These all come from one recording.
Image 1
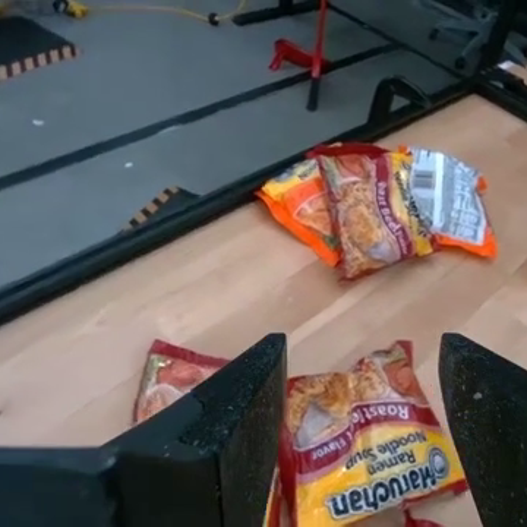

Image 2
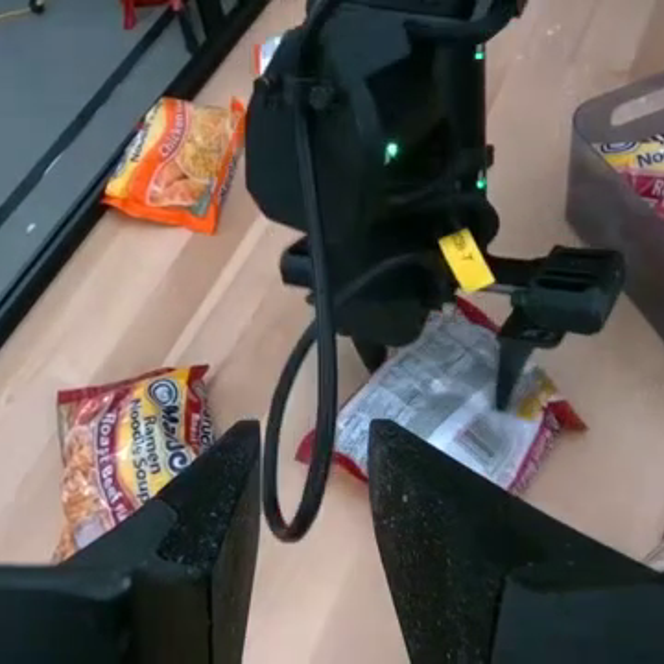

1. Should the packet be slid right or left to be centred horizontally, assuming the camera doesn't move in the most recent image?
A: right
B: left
A
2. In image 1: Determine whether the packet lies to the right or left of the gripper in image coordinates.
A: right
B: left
A
